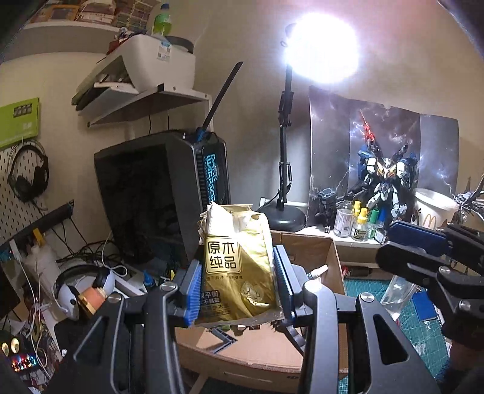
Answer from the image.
1. Ignore everything else; how wide is the gold tissue pack located at (238, 266)? Reply in plain English.
Best guess: 40 mm.
2. Checking: how far is the open cardboard box located at (330, 260) from my camera right now? Reply in plain English.
The open cardboard box located at (330, 260) sits about 403 mm away.
3. Between the gold tissue pack located at (238, 266) and the black PC tower located at (157, 200), what's closest to the camera? Reply in plain English.
the gold tissue pack
4. Say the depth of the bright desk lamp located at (283, 217). Reply in plain English.
Estimated at 507 mm.
